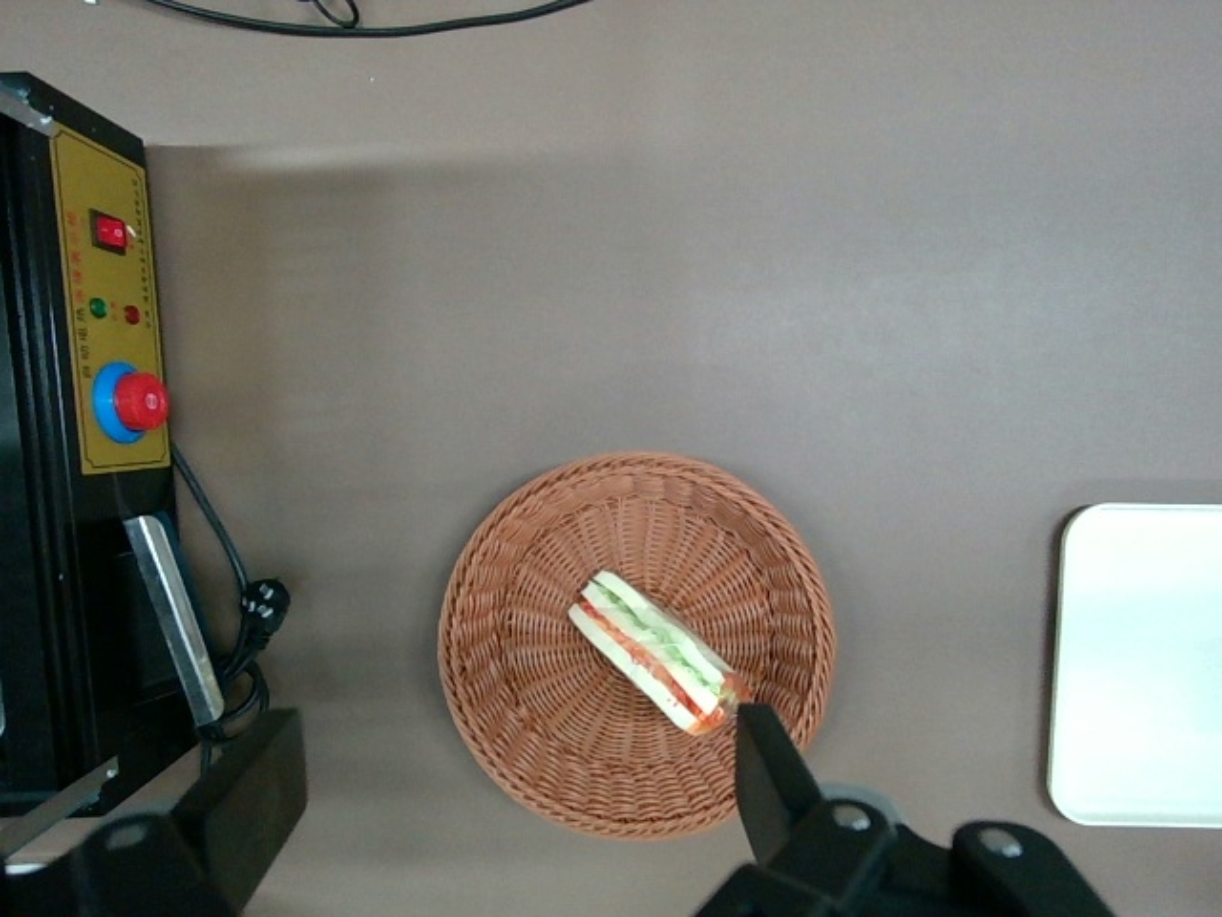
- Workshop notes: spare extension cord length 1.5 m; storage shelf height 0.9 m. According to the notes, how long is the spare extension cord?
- 1.5 m
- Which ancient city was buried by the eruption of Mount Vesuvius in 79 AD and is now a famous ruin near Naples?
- Pompeii was buried by that eruption.
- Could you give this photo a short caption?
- Sandwich in a wicker basket
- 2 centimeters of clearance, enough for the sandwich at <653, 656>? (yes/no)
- No.
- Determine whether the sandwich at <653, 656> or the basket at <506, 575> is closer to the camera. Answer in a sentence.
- The sandwich is nearer.
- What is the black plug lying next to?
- The black machine with the gold panel
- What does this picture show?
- A robot gripper's view of a grey-brown surface with a sandwich in a round woven basket, a black machine with a gold control panel on the left, and a pale tray on the right.
